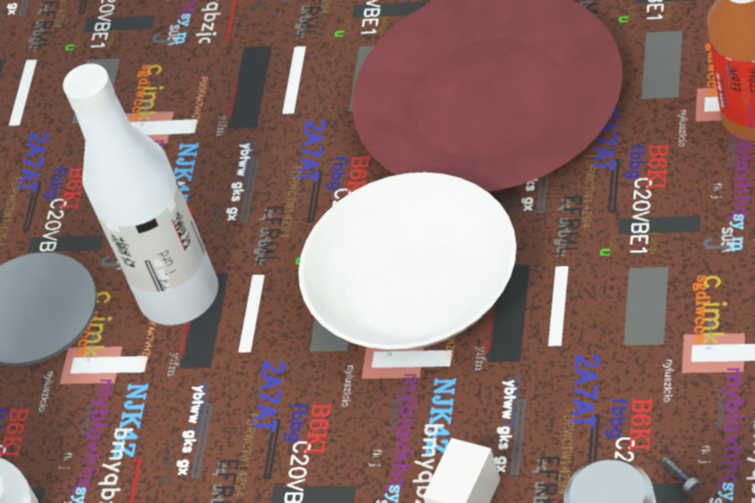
(1) Find the distance between the bottle at 140,205 and the spot at pixel 665,301.
Solution: 0.36 m
(2) Tell me the distance between the camera and the bottle at 140,205.
Solution: 1.68 m
(3) Quick one: the plate at 487,89 or the bolt at 682,477, which is farther out from the camera?
Solution: the plate
(4) Say how far the spot at pixel 84,290 is from the spot at pixel 149,122.
Solution: 0.16 m
(5) Determine whether the spot at pixel 407,320 is positioned at a distance of less than 0.9 m from the camera.
Solution: no
(6) I'd like the distance from the camera to the spot at pixel 451,239.
Solution: 1.77 m
(7) How far apart are the bolt at 682,477 and the plate at 487,89 in real space, point to point?
Solution: 0.38 m
